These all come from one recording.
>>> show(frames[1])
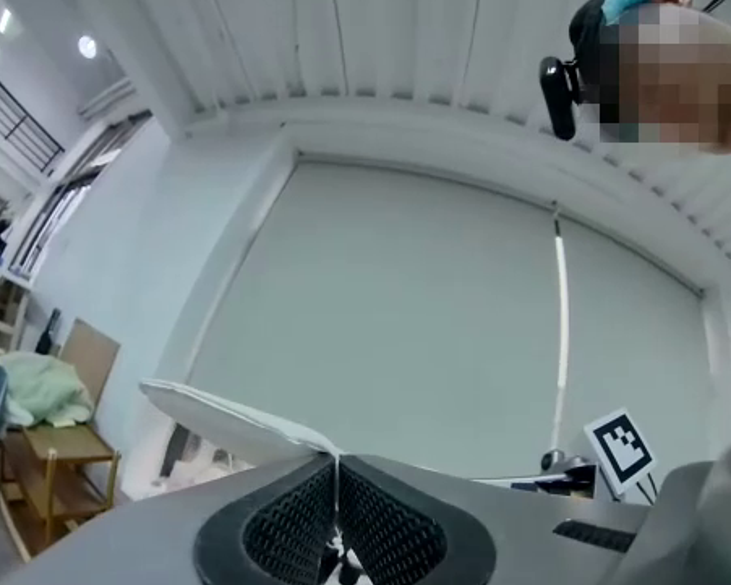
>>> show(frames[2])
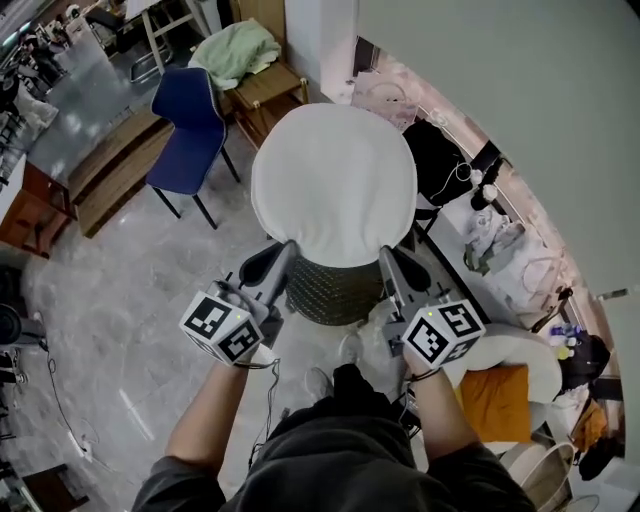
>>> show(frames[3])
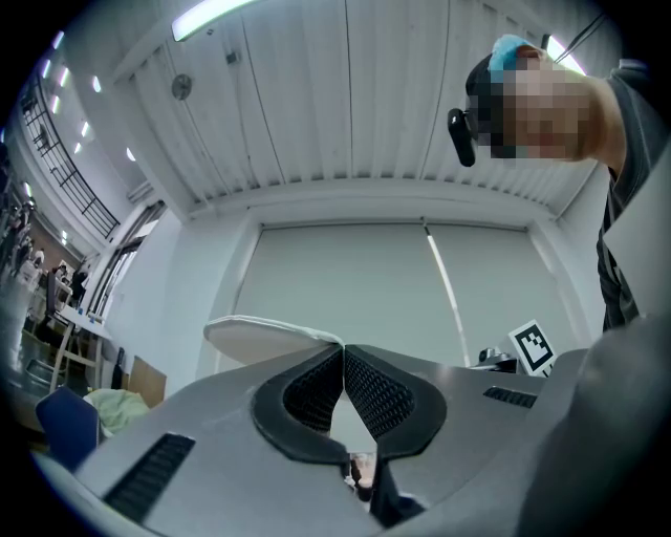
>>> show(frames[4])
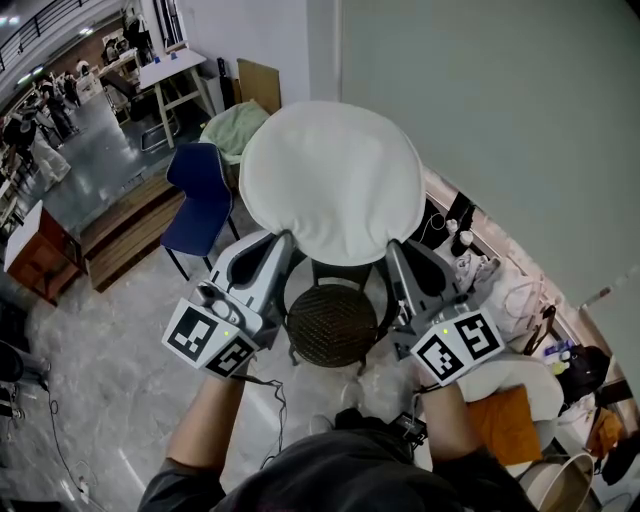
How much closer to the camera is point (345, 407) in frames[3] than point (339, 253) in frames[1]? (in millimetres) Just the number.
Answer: 473
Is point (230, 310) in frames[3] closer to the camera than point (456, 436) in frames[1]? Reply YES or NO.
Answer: NO
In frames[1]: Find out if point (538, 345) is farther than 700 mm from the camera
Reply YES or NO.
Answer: YES
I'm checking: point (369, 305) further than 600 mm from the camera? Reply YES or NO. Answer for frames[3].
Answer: YES
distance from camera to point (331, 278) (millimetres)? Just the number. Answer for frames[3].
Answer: 1171
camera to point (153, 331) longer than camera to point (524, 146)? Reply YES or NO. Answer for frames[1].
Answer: NO
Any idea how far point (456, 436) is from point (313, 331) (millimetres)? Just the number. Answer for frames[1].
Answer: 735
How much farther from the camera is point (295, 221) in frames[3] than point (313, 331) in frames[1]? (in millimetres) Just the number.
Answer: 475
